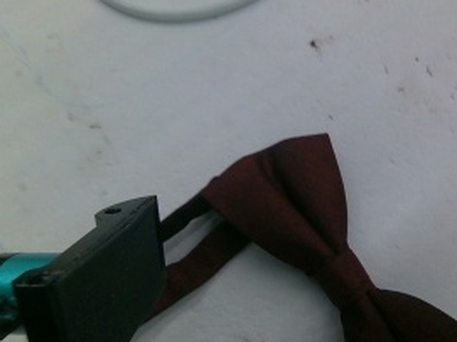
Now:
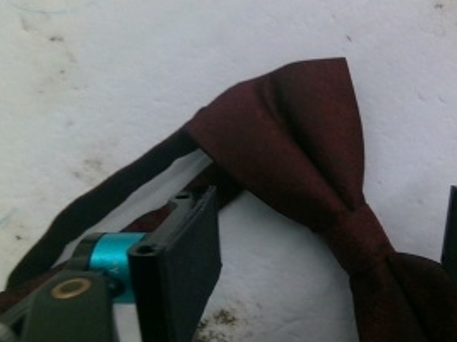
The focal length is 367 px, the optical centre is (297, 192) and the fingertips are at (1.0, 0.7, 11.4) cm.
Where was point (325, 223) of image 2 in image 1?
[316, 266]
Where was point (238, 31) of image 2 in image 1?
[242, 115]
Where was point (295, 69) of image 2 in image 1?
[289, 144]
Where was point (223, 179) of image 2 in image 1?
[233, 234]
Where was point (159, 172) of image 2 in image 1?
[178, 231]
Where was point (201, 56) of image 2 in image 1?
[212, 136]
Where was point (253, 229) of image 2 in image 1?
[258, 276]
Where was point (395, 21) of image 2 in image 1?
[367, 102]
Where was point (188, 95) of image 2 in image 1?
[201, 167]
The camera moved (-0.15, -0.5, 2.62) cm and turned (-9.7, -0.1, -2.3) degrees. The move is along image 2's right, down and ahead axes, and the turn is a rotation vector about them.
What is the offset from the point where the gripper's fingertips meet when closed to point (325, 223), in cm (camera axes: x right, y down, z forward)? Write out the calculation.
Same point in image 1: (316, 266)
Lens distortion: small
With the camera's turn undone = (316, 266) rotated by (9.7, 0.1, 2.3) degrees = (315, 204)
Shift in y = 204 - 223 = -19 px
Pixels from centre = 204 - 192 = 12 px
Depth = (focal length * move down - pixels from centre * move ahead) / shift = (367 * (-0.5) - 12 * 2.62) / (-19) = (-183.5 - 31.44) / (-19) = -214.94 / (-19) = 11.3 cm
Right of the camera = (x - centre x) * depth / focal length = (325 - 297) * 11.3 / 367 = 0.9 cm
Down from the camera = (y - centre y) * depth / focal length = (223 - 192) * 11.3 / 367 = 1.0 cm
Offset = (right, down, depth) - fingertips = (0.9, 1.0, 11.3) - (1.0, 0.7, 11.4) = (-0.1, 0.3, -0.1) cm
Between the fingers? yes
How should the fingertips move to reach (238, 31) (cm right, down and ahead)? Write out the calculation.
Same point in image 1: (242, 115)
Lens distortion: small
With the camera's turn undone = (242, 115) rotated by (9.7, 0.1, 2.3) degrees = (244, 45)
Shift in y = 45 - 31 = 14 px
Pixels from centre = 45 - 192 = -147 px
Depth = (focal length * move down - pixels from centre * move ahead) / shift = (367 * (-0.5) - (-147) * 2.62) / 14 = (-183.5 - (-385.14)) / 14 = 201.64 / 14 = 14.4 cm
Right of the camera = (x - centre x) * depth / focal length = (238 - 297) * 14.4 / 367 = -2.3 cm
Down from the camera = (y - centre y) * depth / focal length = (31 - 192) * 14.4 / 367 = -6.3 cm
Offset = (right, down, depth) - fingertips = (-2.3, -6.3, 14.4) - (1.0, 0.7, 11.4) = (-3.3, -7.0, 3.0) cm
Between the fingers? no
